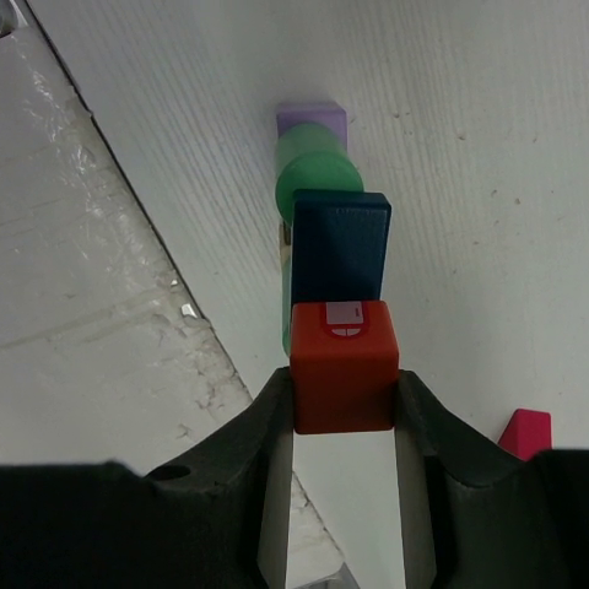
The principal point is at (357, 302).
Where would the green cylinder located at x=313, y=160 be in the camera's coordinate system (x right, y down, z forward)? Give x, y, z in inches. (-0.5, -1.8, 6.0)
